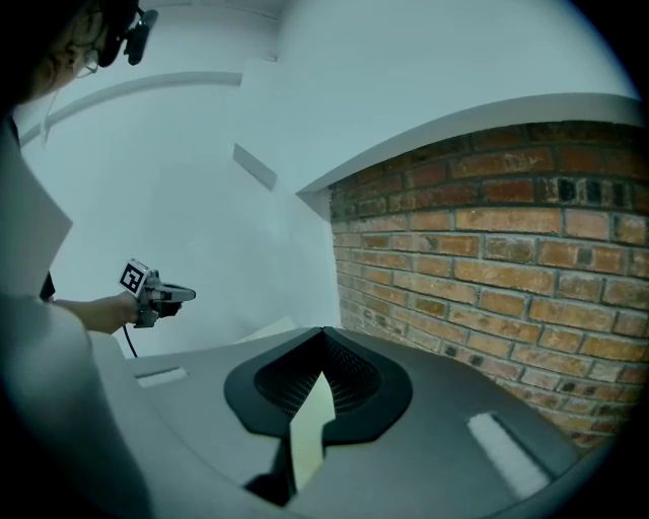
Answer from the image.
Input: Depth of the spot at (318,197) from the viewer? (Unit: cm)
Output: 63.7
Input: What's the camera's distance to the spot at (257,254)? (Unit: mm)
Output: 669
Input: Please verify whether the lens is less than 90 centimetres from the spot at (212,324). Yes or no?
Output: Yes
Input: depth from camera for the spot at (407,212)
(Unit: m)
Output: 0.379
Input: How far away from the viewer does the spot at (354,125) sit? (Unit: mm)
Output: 277
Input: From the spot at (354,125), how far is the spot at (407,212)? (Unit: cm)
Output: 25.6
